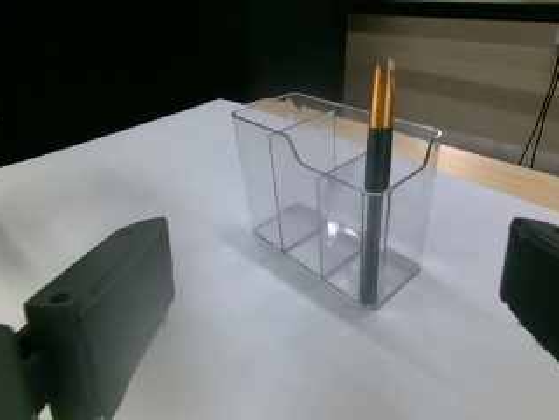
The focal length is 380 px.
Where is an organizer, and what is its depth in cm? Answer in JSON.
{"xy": [336, 195], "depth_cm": 20.7}
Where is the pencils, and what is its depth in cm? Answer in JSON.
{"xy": [379, 175], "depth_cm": 22.9}
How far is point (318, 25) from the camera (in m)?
1.242
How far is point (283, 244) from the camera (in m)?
0.279
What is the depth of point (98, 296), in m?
0.054
